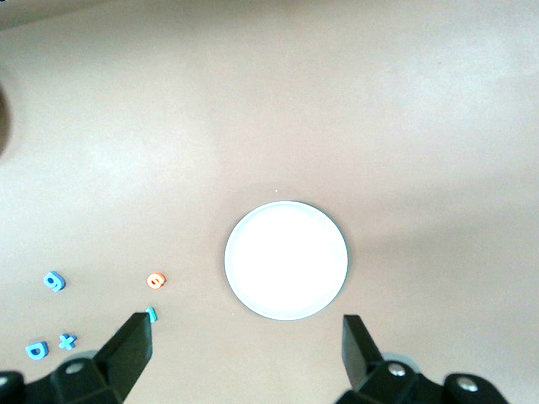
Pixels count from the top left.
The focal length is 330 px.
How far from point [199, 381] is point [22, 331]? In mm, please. 333 mm
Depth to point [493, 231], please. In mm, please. 537 mm
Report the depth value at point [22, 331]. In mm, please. 584 mm
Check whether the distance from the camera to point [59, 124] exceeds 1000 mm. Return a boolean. false
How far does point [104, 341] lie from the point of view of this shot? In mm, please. 583 mm
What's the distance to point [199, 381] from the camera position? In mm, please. 588 mm
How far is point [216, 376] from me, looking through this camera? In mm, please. 586 mm
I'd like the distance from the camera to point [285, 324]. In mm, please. 569 mm
